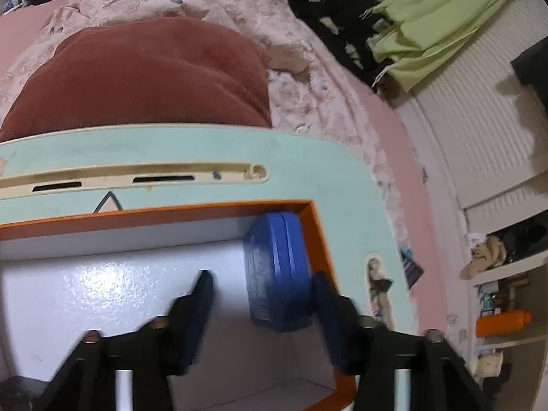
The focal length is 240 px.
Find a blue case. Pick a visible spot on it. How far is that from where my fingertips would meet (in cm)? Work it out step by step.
Where the fingertips would meet: pixel (259, 278), depth ~ 13.1 cm
Blue case: pixel (276, 271), depth ~ 11.2 cm
Ahead = object depth - fingertip depth = 11.2 - 13.1 = -1.9 cm
Right of the fingertips ~ 0.8 cm
Down from the fingertips ~ -0.9 cm
Distance = sqrt(ahead**2 + right**2 + down**2) = sqrt((-1.9)**2 + 0.8**2 + (-0.9)**2) = 2.2 cm
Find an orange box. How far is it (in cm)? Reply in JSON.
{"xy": [127, 217], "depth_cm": 9.6}
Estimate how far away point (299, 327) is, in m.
0.11
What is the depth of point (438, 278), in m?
0.56
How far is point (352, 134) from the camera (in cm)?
50.4
